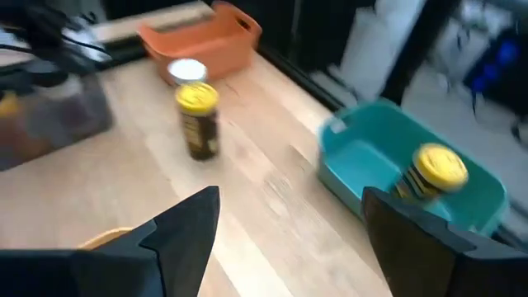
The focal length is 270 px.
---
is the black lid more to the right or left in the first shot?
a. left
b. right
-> a. left
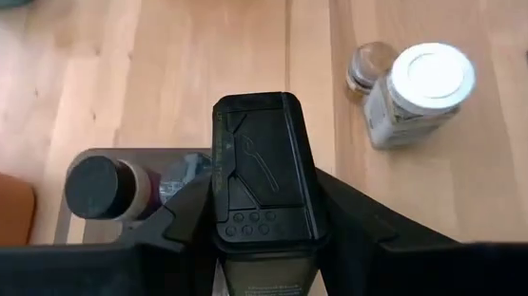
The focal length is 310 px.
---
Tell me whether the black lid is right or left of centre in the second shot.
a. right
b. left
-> b. left
